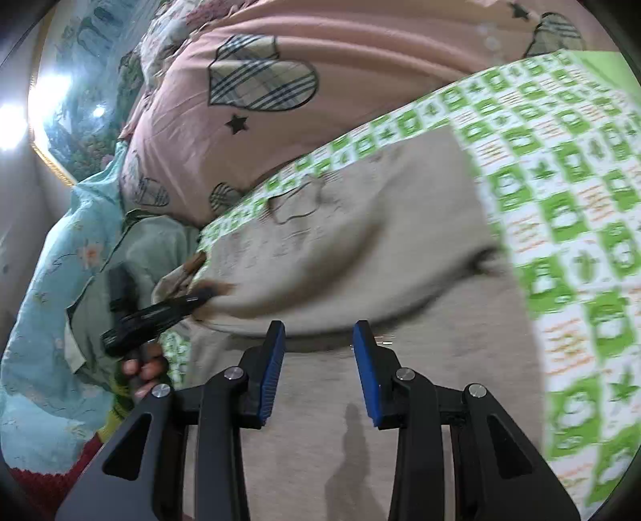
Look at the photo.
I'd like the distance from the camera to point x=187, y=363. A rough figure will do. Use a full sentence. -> In this image, the depth of point x=187, y=363 is roughly 0.40 m.
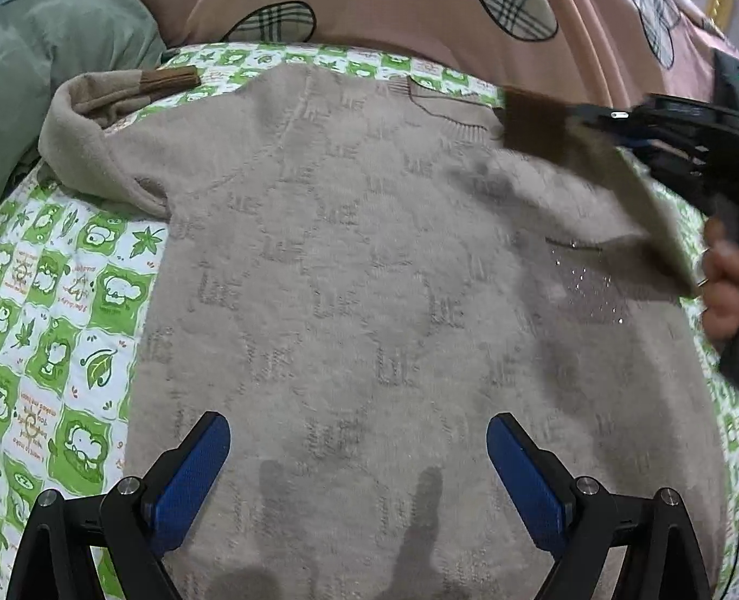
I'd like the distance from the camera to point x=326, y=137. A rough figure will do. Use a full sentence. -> In this image, the depth of point x=326, y=137 is roughly 0.26 m.
